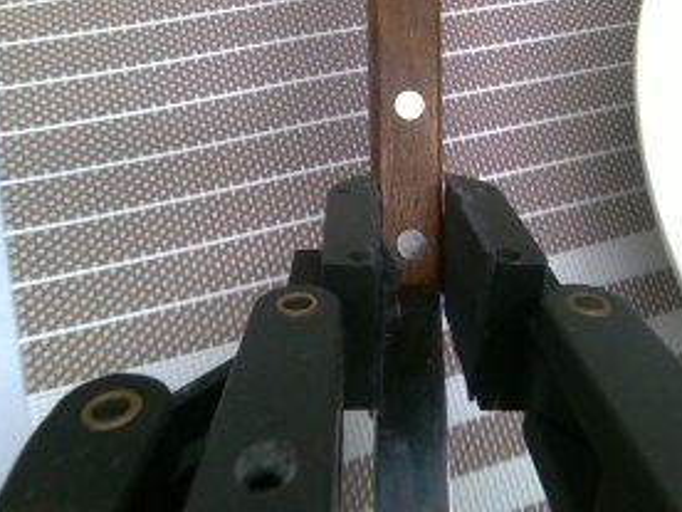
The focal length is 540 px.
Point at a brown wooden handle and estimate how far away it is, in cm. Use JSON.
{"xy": [408, 132], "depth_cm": 10.1}
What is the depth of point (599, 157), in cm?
15.4
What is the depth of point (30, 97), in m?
0.138
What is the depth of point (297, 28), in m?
0.153
